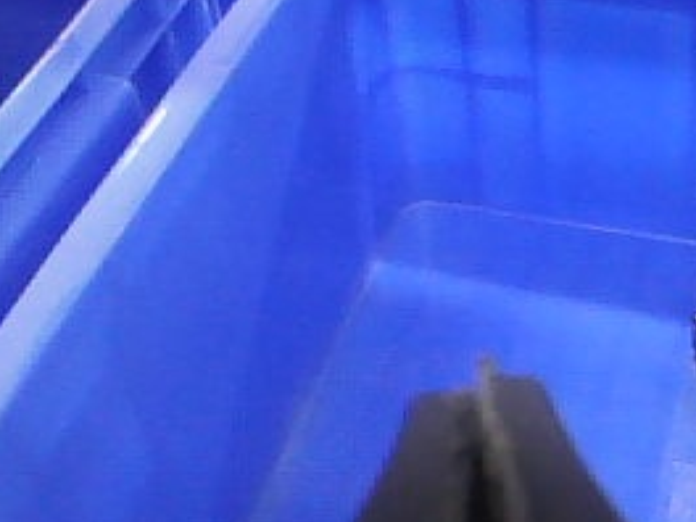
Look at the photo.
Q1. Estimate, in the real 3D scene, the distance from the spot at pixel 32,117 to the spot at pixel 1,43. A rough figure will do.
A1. About 9 inches.

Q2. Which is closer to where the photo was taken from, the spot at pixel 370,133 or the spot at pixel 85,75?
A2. The spot at pixel 85,75.

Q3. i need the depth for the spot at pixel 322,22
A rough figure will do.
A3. About 19 inches.

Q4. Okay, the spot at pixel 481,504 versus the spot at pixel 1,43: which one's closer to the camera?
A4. The spot at pixel 481,504.

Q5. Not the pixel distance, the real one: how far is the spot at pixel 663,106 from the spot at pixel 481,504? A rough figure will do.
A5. About 17 inches.

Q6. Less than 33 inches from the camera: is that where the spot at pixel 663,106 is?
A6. Yes.

